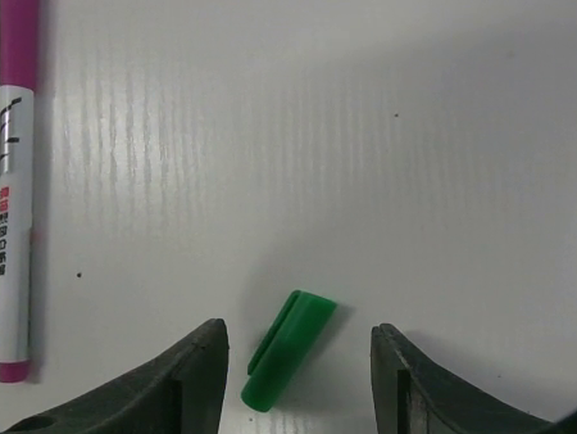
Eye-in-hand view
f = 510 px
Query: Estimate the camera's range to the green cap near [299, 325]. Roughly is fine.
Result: 15 cm
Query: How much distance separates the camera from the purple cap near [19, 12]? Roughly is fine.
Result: 16 cm
